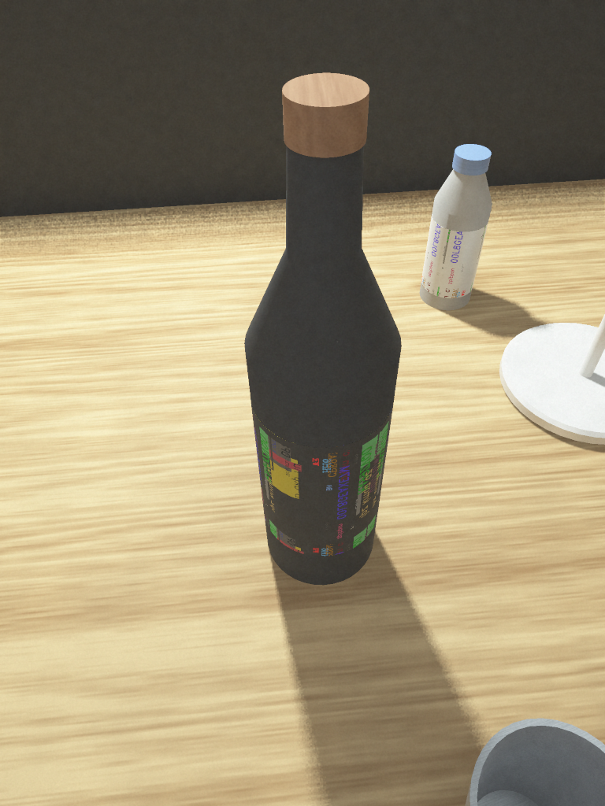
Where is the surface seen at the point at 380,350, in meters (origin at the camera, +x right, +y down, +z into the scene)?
(0.035, -0.023, 0.268)

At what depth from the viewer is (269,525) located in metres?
0.383

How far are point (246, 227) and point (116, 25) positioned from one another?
23.2cm

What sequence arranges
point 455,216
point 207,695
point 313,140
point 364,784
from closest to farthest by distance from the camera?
point 313,140
point 364,784
point 207,695
point 455,216

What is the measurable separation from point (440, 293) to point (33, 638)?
17.57 inches

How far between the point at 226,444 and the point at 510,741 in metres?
0.290

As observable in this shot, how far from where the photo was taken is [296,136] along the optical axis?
20.7 centimetres

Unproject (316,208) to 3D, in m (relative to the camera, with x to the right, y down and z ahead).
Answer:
(0.005, -0.072, 0.224)

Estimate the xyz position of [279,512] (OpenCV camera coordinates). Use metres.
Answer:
(-0.014, 0.064, 0.354)

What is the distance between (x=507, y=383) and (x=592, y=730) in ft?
0.865

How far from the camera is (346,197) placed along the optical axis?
8.76 inches

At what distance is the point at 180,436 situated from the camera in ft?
1.615

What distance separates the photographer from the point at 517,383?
507 millimetres

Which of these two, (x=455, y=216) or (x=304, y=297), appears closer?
(x=304, y=297)

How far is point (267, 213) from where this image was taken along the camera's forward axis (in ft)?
2.371

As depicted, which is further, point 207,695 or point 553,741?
point 207,695

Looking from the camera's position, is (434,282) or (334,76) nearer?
(334,76)

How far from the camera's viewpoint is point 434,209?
538mm

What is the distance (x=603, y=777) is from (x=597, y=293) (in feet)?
1.544

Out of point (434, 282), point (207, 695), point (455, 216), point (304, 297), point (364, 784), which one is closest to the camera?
point (304, 297)

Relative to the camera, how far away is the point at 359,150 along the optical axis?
215 mm

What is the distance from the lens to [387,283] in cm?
62.6

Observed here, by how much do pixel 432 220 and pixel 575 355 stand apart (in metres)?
0.175
